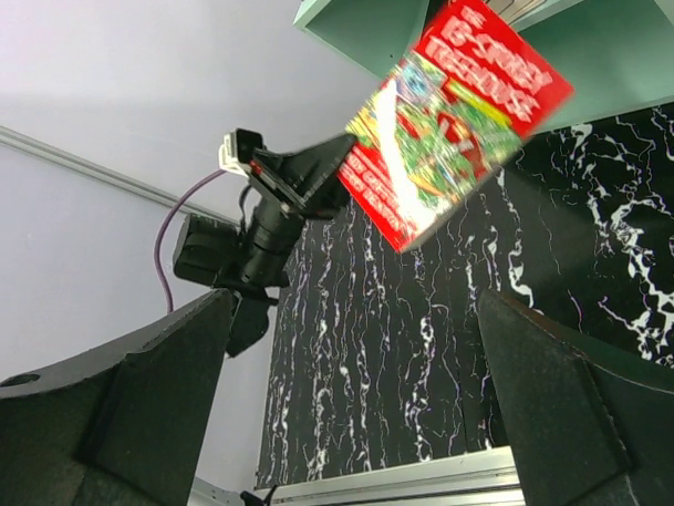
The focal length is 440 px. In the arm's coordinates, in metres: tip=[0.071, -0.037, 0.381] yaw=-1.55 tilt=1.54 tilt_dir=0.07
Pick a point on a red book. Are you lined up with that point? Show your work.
Red book: at (470, 93)
Spot straight below the gripper: right of the picture
Error right in the picture ~ -0.012 m
Error up in the picture ~ 0.246 m
Picture right, in the arm's axes = (cos(yaw), sin(yaw)) = (cos(-1.55), sin(-1.55)) = (0.021, -1.000)
Picture up, in the arm's axes = (-sin(yaw), cos(yaw)) = (1.000, 0.021)
Move = error right * picture right + error up * picture up = -0.012 * (0.021, -1.000) + 0.246 * (1.000, 0.021) = (0.246, 0.017) m
Goal = tip + move = (0.071, -0.037) + (0.246, 0.017) = (0.317, -0.020) m
Distance to move = sqrt(0.246**2 + 0.017**2) = 0.247 m
Lined up (within 0.02 m)? 0.247 >= 0.02, so no
